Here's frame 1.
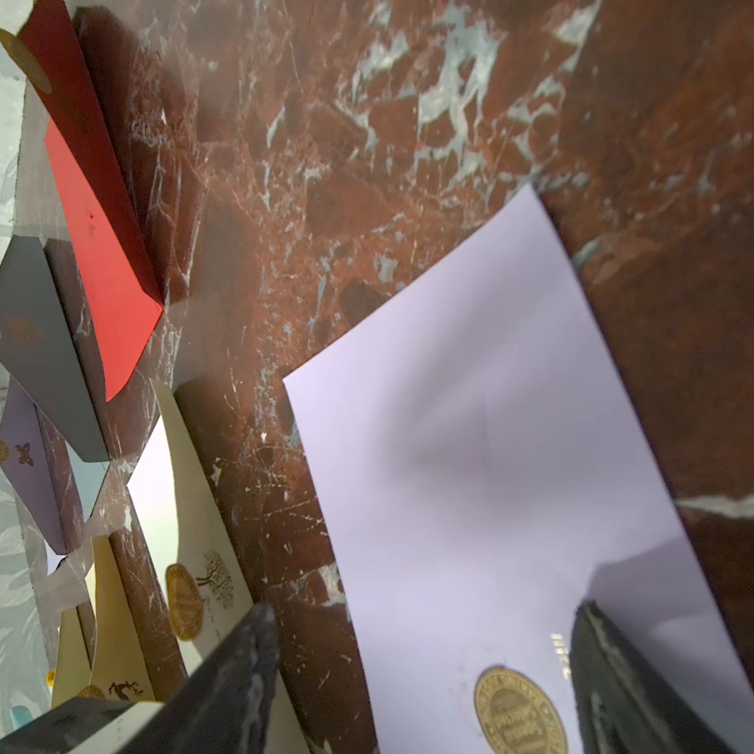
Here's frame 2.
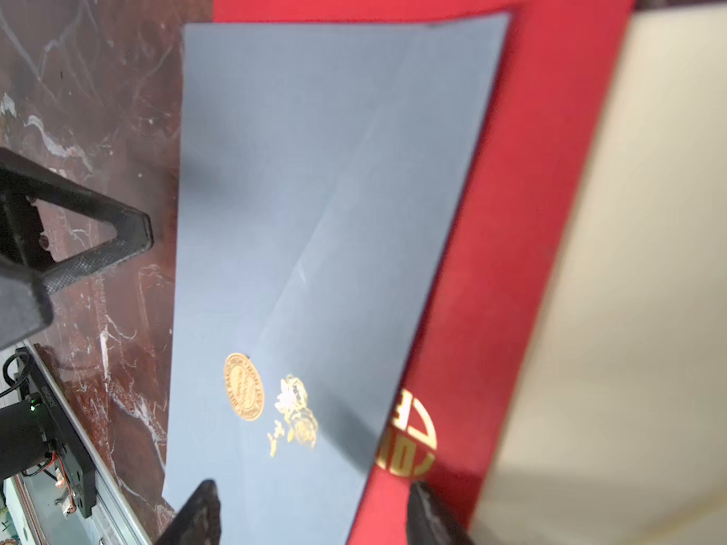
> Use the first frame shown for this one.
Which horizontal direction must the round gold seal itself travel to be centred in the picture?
right
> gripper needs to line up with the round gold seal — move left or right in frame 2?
left
